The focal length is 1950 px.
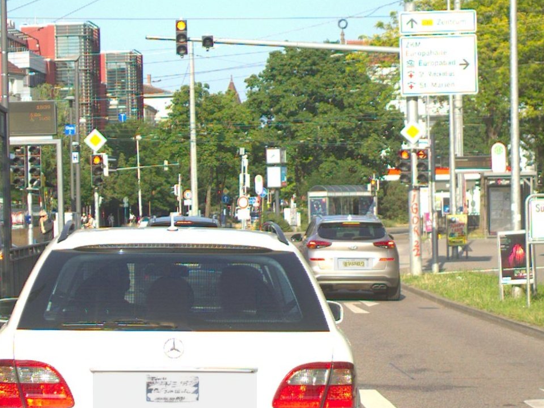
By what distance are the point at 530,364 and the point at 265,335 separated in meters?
13.3

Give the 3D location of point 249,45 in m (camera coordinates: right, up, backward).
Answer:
(-0.53, 3.65, -45.32)

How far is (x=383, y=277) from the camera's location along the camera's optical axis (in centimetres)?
3643

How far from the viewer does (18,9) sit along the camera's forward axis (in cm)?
2456

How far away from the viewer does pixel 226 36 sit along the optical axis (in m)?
45.1

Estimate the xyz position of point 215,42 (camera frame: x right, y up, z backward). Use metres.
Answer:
(-1.31, 3.71, -45.14)

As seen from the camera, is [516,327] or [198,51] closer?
[516,327]

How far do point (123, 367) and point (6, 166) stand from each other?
1329 cm

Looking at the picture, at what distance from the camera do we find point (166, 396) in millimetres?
8352

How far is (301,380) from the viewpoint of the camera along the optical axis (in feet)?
27.0

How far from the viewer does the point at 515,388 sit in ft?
59.4

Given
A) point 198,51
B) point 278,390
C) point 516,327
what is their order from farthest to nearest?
point 198,51, point 516,327, point 278,390

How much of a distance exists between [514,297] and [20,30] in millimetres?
12779

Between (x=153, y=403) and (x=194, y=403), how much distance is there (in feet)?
0.58

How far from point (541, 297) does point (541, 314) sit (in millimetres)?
4472

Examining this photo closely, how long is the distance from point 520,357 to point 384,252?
561 inches

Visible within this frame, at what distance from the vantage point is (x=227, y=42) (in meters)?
45.1

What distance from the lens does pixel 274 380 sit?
824 centimetres

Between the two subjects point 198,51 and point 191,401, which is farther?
point 198,51

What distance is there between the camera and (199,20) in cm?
4503

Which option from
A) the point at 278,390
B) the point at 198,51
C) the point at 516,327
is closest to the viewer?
the point at 278,390

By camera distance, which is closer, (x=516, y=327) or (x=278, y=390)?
(x=278, y=390)

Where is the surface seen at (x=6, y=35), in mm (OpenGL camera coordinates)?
(-3362, 2118, -24616)
